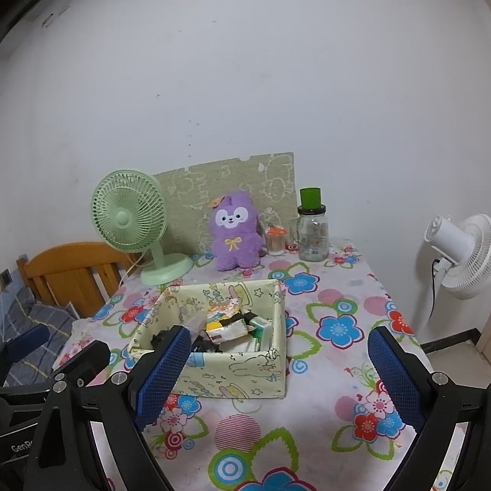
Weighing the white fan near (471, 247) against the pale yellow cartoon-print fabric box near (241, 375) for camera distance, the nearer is the pale yellow cartoon-print fabric box.
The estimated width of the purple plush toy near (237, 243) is 12.5 cm.
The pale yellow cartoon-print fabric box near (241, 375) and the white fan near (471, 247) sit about 70.7 cm from each other.
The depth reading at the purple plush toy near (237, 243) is 59.8 cm.
